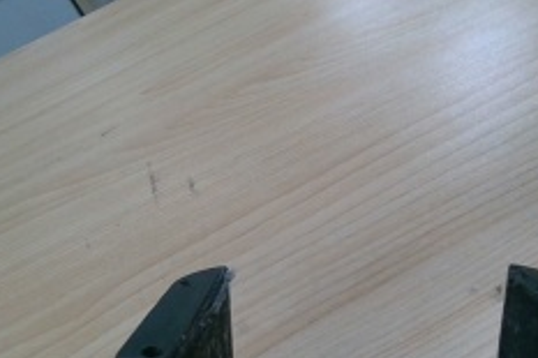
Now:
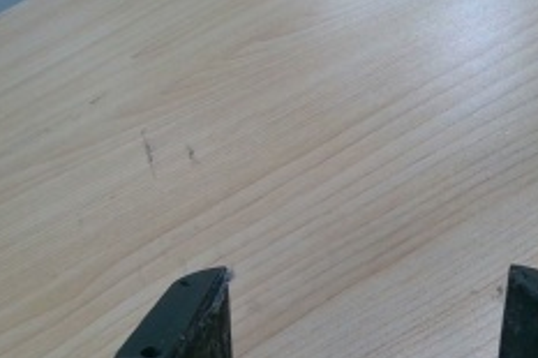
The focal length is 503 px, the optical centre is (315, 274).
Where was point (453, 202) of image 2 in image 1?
[427, 236]
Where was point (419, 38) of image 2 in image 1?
[403, 84]
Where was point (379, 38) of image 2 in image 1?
[368, 83]
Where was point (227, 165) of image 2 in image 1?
[224, 197]
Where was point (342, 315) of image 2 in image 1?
[322, 337]
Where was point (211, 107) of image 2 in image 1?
[212, 142]
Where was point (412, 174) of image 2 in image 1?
[391, 210]
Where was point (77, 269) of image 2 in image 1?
[83, 289]
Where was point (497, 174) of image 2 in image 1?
[467, 212]
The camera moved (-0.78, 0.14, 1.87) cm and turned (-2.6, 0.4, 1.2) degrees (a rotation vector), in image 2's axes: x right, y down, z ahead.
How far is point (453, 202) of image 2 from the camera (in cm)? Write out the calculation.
Same point in image 1: (427, 236)
Lens distortion: small
Without the rotation = (427, 236) rotated by (2.6, -0.4, -1.2) degrees = (423, 211)
Disparity in x = 423 - 453 = -30 px
Pixels from centre = 423 - 315 = 108 px
Depth = (focal length · move right - pixels from centre · move ahead) / disparity = (503 · (-0.78) - 108 · 1.87) / (-30) = (-392.34 - 201.96) / (-30) = -594.3 / (-30) = 19.8 cm
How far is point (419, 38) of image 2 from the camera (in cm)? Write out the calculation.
Same point in image 1: (403, 84)
Lens distortion: small
Without the rotation = (403, 84) rotated by (2.6, -0.4, -1.2) degrees = (397, 56)
Disparity in x = 397 - 419 = -22 px
Pixels from centre = 397 - 315 = 82 px
Depth = (focal length · move right - pixels from centre · move ahead) / disparity = (503 · (-0.78) - 82 · 1.87) / (-22) = (-392.34 - 153.34) / (-22) = -545.68 / (-22) = 24.8 cm
